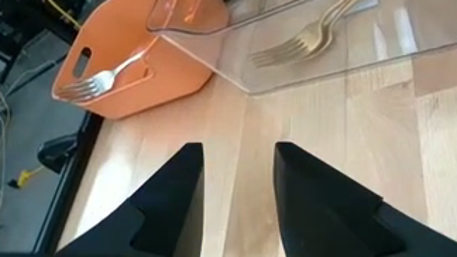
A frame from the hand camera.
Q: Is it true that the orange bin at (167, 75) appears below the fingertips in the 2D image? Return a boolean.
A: false
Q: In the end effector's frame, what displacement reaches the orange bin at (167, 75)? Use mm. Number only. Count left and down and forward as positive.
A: (37, 88, 313)
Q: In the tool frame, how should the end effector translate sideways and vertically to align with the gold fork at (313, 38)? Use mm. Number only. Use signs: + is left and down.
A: (-75, 29)
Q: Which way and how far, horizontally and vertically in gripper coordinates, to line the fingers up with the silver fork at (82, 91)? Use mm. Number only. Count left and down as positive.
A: (141, 136)
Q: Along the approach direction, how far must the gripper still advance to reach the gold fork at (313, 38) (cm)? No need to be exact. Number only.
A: 22
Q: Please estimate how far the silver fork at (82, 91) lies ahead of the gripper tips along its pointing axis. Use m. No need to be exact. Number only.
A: 0.40
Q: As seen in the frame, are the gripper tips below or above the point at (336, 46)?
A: below
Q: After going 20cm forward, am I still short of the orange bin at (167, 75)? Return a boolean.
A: true
